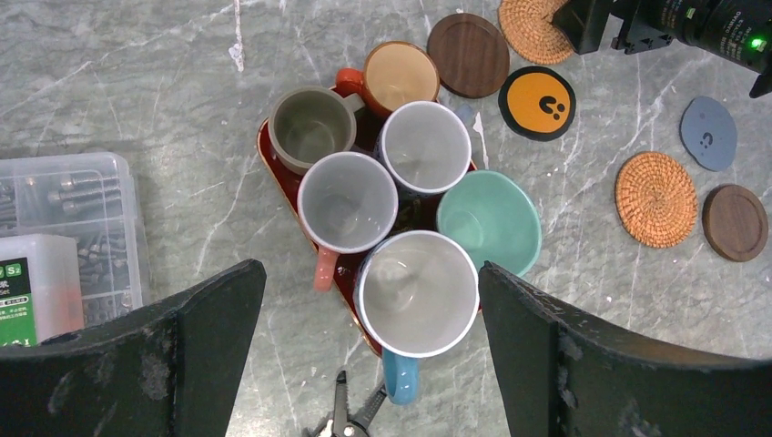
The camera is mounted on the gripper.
### The distance from the gripper fingertips to the red tray near (416, 216) is what, in mm?
About 224 mm

### Tell me the sideways offset of the woven coaster near (655, 187) relative to the end effector. [mm]
Right by 304 mm

### How far should the end effector advance along its axis to be level with the woven coaster near (655, 187), in mm?
About 225 mm

